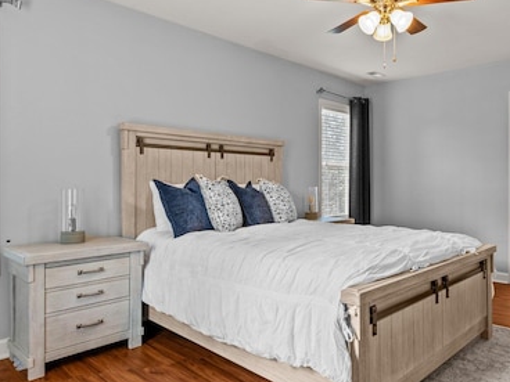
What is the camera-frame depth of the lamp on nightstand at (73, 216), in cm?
289.8
